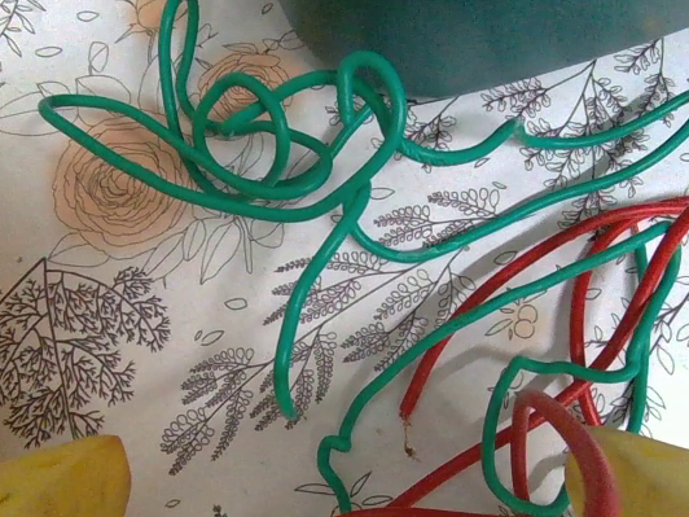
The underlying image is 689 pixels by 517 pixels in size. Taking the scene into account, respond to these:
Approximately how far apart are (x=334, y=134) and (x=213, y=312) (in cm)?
5.8

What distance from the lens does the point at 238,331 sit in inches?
4.94

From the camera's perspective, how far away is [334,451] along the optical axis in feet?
0.389

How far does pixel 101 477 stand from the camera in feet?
0.273

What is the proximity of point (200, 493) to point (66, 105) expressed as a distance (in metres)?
0.105

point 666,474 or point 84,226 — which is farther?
point 84,226

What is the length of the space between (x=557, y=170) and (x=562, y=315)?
0.040 m

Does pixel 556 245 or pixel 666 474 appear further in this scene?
pixel 556 245

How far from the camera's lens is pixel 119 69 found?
14.4 centimetres

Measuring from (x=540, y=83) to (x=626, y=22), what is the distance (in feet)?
0.095

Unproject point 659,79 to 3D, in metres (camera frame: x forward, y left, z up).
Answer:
(0.146, -0.091, 0.051)

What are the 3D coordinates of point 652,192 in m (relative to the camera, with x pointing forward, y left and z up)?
(0.137, -0.083, 0.018)

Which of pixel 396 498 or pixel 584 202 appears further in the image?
pixel 584 202

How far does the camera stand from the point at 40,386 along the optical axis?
0.121 metres

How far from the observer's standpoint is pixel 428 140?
5.51 inches

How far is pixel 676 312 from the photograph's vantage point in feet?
0.423

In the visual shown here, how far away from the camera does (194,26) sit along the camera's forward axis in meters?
0.144
